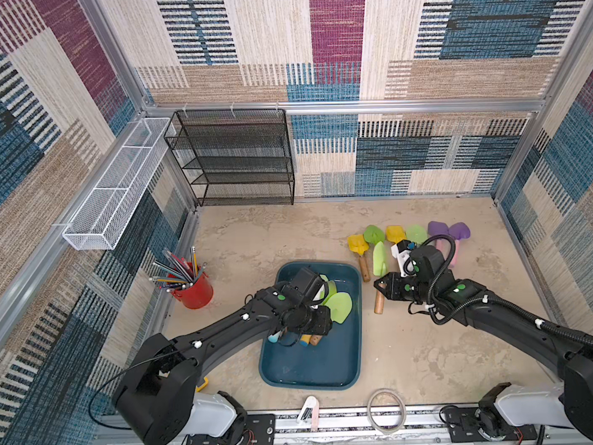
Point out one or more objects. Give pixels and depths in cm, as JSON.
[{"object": "red pencil cup", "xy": [199, 294], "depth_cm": 97.3}, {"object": "white wire mesh basket", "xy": [101, 220], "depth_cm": 71.8}, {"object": "pink white small device", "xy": [309, 416], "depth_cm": 75.8}, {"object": "black wire shelf rack", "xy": [224, 156], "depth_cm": 111.0}, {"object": "white cable coil", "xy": [385, 432], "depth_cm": 74.6}]
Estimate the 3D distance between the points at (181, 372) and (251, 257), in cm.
65.9
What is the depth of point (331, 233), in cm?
113.4
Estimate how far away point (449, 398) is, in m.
0.798
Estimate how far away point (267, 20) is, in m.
0.785
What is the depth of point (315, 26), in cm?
79.8
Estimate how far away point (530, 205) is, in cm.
108.2
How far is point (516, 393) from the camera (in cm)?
62.2
